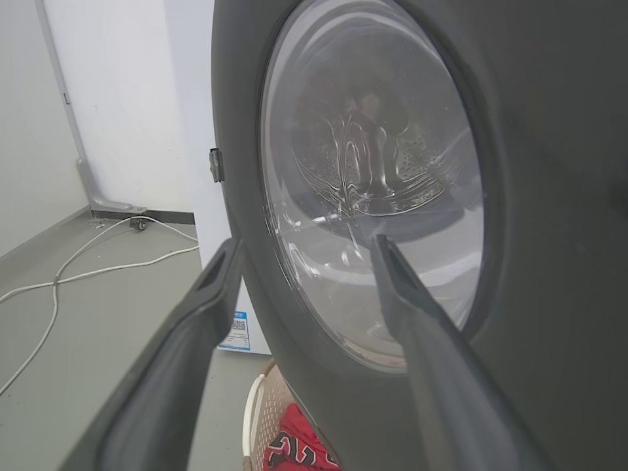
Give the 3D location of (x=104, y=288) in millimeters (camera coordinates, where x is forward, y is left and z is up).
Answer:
(921, 602, -152)

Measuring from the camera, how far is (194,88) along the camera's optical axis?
16.69 inches

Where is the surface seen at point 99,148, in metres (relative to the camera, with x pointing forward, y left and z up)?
(1.128, 0.769, 0.310)

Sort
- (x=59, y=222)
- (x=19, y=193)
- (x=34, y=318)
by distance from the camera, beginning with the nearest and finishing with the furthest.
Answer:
1. (x=34, y=318)
2. (x=19, y=193)
3. (x=59, y=222)

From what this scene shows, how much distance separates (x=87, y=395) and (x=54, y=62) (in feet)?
3.298

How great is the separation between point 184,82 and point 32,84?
0.870 metres

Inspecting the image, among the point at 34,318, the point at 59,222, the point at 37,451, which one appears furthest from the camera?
the point at 59,222

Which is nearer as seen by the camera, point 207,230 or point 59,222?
point 207,230

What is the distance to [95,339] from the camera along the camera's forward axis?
2.492 ft

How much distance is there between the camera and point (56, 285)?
92.3cm

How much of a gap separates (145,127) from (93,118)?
186 millimetres

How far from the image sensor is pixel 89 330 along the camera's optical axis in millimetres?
781

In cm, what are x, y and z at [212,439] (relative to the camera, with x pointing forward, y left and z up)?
(56.4, 17.8, -35.7)

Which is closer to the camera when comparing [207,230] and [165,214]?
[207,230]

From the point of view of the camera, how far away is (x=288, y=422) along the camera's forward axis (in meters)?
0.546

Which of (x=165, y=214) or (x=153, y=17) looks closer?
(x=153, y=17)

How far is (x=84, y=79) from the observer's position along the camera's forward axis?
3.310ft

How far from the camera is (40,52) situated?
922 mm

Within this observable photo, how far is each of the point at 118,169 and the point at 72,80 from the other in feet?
1.040

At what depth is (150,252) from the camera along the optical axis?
108.6cm

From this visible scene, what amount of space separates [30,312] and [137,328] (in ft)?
1.035

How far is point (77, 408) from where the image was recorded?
60.8cm
